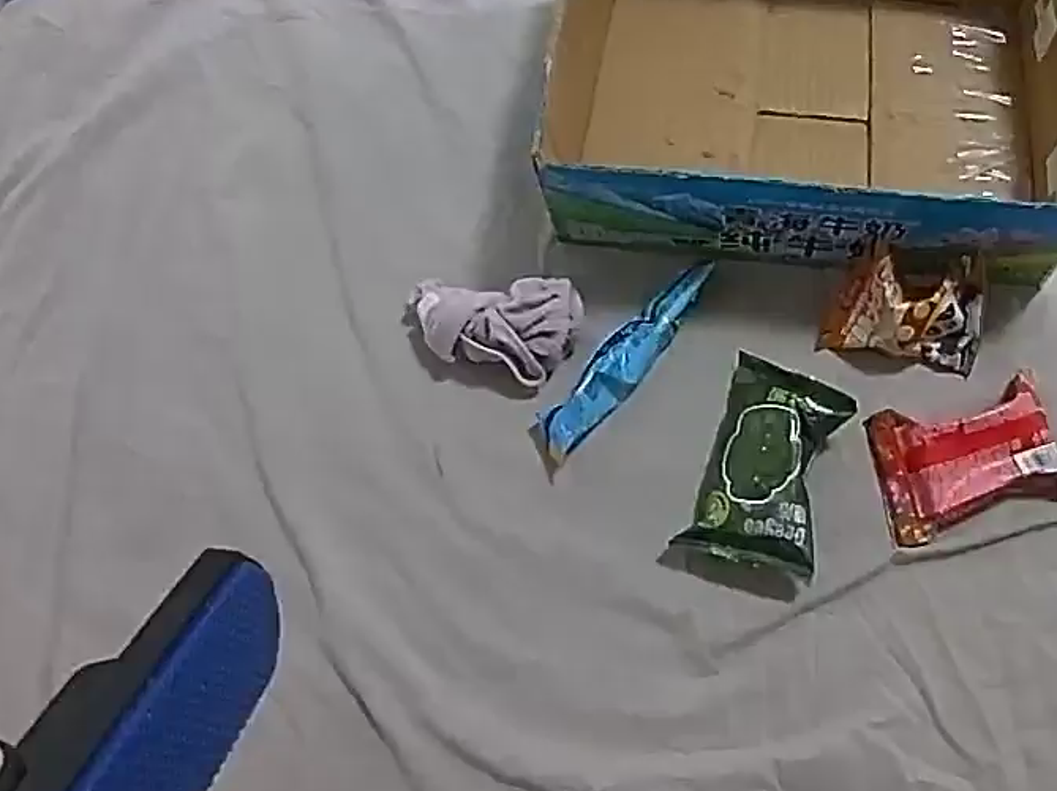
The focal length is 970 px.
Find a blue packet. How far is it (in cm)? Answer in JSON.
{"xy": [626, 360], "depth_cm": 58.0}
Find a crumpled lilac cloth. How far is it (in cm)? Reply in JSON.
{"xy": [500, 324], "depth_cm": 57.1}
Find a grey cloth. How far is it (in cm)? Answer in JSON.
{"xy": [228, 337], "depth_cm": 60.7}
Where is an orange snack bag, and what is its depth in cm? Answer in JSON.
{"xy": [902, 313], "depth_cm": 56.8}
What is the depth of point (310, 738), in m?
0.482
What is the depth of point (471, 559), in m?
0.537
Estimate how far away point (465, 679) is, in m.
0.502
